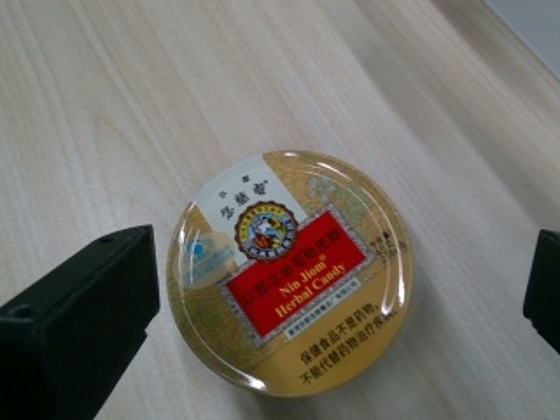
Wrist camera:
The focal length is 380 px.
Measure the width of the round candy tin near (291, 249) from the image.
It's about 6.7 centimeters across.

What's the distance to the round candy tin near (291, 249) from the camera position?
Maybe 10.8 centimeters.

